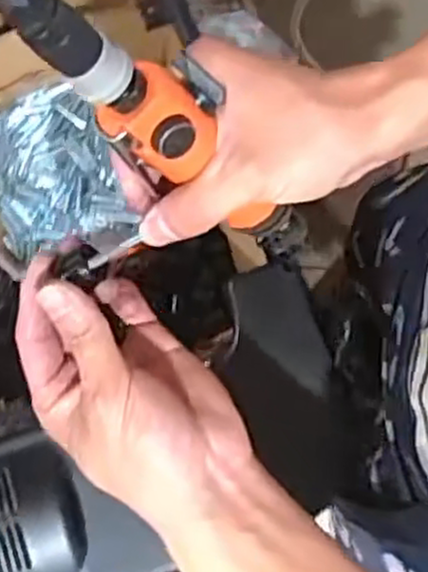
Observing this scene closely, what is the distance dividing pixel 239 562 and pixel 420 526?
0.251 m

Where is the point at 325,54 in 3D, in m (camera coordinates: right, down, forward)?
(0.262, -0.539, 1.707)

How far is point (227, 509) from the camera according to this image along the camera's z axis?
36.2cm

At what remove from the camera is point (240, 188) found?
32.6 cm

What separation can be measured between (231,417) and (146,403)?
0.046 m

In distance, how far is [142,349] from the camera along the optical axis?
390mm

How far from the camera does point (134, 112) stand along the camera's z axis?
296mm

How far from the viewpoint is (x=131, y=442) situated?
34.6 centimetres

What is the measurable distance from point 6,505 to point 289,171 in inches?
12.65

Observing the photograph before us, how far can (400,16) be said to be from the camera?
1.756 m

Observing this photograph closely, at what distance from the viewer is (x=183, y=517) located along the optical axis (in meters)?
0.355

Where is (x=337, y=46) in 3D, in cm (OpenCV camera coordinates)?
(29.3, -56.7, 172.9)

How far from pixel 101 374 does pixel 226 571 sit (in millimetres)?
99

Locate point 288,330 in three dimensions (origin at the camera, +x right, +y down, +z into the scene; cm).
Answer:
(5.2, 2.9, 56.5)

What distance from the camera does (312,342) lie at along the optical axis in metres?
0.562

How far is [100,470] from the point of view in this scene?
365mm
